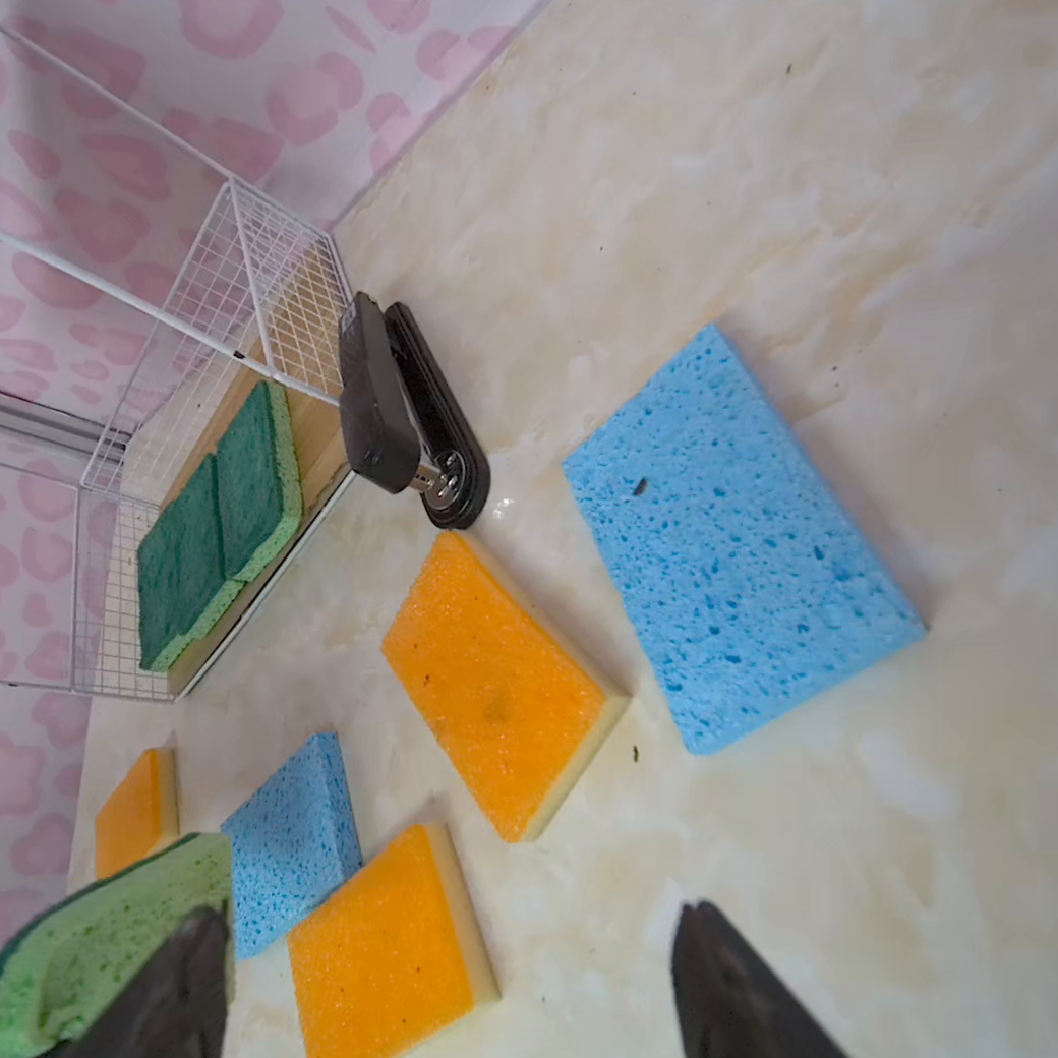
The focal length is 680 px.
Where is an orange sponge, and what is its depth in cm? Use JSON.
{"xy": [522, 710], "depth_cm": 26.6}
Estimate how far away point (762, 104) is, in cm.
26.2
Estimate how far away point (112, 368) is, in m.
0.745
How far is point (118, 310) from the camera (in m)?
0.660
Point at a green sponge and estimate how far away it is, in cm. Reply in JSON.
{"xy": [80, 951], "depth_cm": 23.1}
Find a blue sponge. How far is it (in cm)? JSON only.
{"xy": [766, 604], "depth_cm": 21.2}
